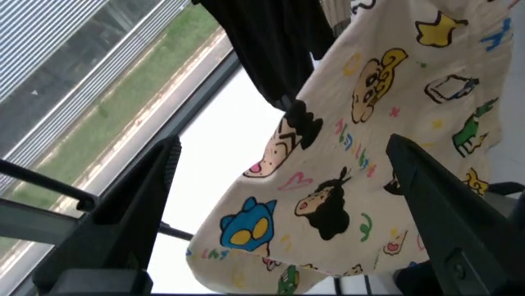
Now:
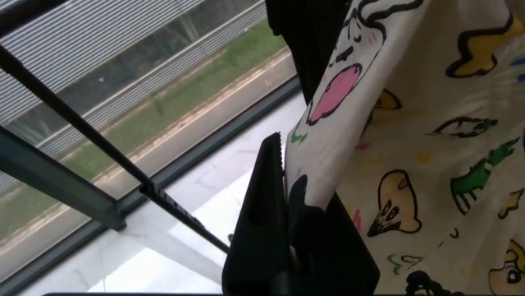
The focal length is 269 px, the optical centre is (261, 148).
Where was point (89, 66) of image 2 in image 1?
[14, 80]
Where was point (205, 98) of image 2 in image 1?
[158, 89]
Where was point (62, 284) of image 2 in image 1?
out of view
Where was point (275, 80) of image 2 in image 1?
[227, 56]
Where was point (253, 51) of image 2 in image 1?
[197, 29]
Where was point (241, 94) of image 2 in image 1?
[195, 77]
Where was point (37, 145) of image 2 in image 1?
out of view
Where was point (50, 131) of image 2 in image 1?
out of view
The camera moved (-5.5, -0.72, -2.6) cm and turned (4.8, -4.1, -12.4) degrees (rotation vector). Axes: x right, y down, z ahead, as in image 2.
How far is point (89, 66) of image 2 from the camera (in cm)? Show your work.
Match in image 1: (14, 80)
Lens distortion: small
Without the rotation = (14, 80) rotated by (-4.8, 4.1, 12.4) degrees = (68, 61)
Parallax in x = 68 - 89 = -21 px
Pixels from centre = 68 - 261 = -193 px
Depth = (focal length * move right - pixels from centre * move ahead) / parallax = (269 * (-5.5) - (-193) * (-2.6)) / (-21) = (-1479.5 - 501.8) / (-21) = -1981.3 / (-21) = 94.3 cm
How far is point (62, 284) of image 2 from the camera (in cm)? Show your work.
Match in image 1: out of view, so can't triangulate
Depth ≈ 108.9 cm
